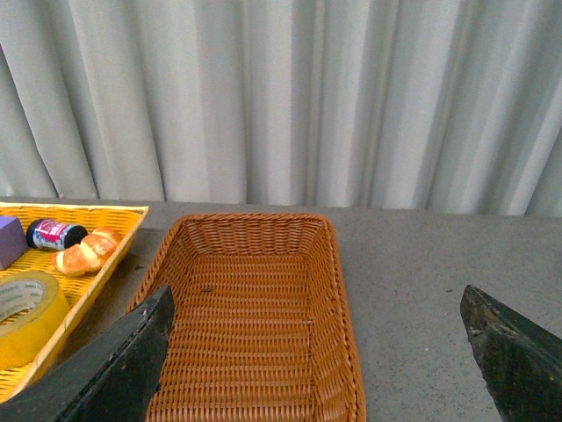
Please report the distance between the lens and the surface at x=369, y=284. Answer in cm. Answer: 51.6 centimeters
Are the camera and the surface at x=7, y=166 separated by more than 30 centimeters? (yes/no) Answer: yes
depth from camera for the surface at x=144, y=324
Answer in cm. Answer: 8.1 centimeters
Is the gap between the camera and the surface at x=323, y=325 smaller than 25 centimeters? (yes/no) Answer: no
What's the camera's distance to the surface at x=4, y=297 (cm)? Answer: 42.8 centimeters
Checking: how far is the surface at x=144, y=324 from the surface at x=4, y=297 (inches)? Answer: 18.5 inches
